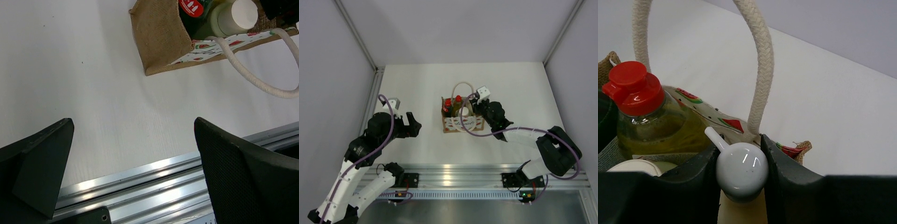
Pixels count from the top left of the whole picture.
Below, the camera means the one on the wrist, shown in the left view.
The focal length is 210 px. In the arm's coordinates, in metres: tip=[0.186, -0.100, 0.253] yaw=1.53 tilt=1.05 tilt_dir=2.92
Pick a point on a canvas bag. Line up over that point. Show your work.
Canvas bag: pixel (160, 26)
Where the gripper would land: (94, 126)
Offset right in the image ≈ 0.086 m
Offset up in the image ≈ 0.153 m
Image right, in the arm's axes = (cos(yaw), sin(yaw)) = (cos(1.53), sin(1.53)) = (0.041, 0.999)
Image up, in the arm's axes = (-sin(yaw), cos(yaw)) = (-0.999, 0.041)
Move = offset right × image right + offset up × image up = 0.086 × (0.041, 0.999) + 0.153 × (-0.999, 0.041) = (-0.149, 0.092) m
New position = tip + move = (0.186, -0.100) + (-0.149, 0.092) = (0.037, -0.008) m
Distance to move = √((-0.149)² + 0.092²) = 0.175 m
Lined up already (within 0.02 m)? 0.175 ≥ 0.02, so no
